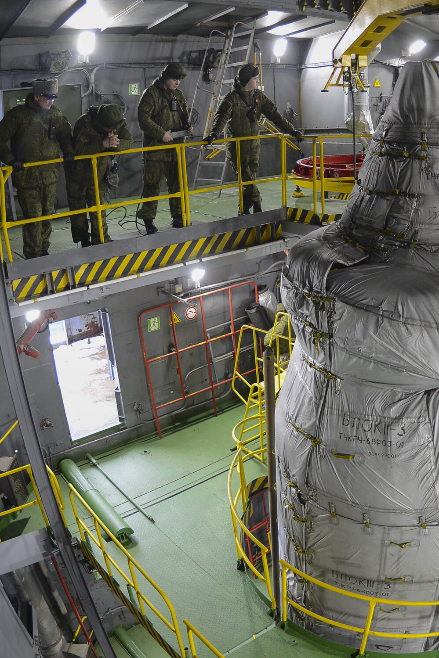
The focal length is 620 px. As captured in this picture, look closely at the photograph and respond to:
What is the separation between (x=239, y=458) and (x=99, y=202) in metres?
3.89

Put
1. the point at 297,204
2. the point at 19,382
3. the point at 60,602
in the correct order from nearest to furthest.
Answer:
the point at 19,382
the point at 60,602
the point at 297,204

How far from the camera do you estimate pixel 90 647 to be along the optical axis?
7.77 meters

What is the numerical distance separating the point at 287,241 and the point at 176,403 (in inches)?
158

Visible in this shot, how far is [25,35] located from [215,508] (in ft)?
25.5

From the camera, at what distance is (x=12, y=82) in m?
9.59

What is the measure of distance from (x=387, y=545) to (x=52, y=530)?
3074 mm

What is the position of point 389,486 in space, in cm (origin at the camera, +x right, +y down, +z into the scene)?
(156, 140, 570)

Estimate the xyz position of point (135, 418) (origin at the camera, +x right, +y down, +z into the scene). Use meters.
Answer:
(-1.51, 1.58, 11.80)

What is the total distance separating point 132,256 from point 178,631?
4632 millimetres

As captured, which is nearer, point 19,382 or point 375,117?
point 19,382

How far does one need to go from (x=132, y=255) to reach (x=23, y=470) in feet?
10.0

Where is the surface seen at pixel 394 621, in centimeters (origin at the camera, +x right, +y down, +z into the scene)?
(177, 289, 642)

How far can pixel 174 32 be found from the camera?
34.6 feet

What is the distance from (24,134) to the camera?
771 cm

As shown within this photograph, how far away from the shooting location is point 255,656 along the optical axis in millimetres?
7031

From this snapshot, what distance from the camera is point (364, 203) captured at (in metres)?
5.75

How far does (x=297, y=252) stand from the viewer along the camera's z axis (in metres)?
5.91

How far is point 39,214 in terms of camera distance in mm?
8113

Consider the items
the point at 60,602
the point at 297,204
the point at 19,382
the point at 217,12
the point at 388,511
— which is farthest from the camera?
the point at 297,204

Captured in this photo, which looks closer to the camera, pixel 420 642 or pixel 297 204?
pixel 420 642

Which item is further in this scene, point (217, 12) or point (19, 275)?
point (217, 12)

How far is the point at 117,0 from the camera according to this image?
28.8 ft
